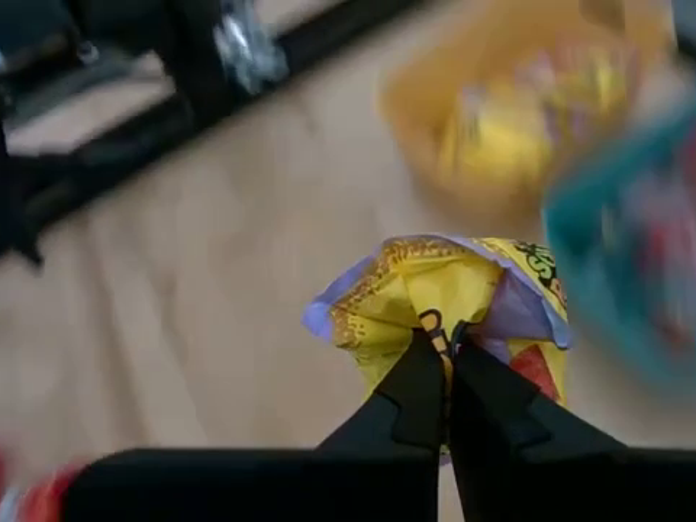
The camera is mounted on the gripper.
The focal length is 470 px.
Of pixel x=338, y=205 and the yellow candy packet seen at x=440, y=296, which lies nearer to the camera?
The yellow candy packet seen at x=440, y=296
Can you tell me whether pixel x=224, y=312 or pixel x=202, y=58 is closer to the camera?
Pixel x=224, y=312
Distance to pixel x=237, y=197 exceeds distance to pixel x=358, y=305 by how much?
About 0.356 metres
I'd like to know which is nearer the camera: pixel x=656, y=416 or pixel x=656, y=102.
Pixel x=656, y=416
how far is pixel x=202, y=58 from the yellow candy packet seen at x=440, y=296 in real life
About 0.449 metres
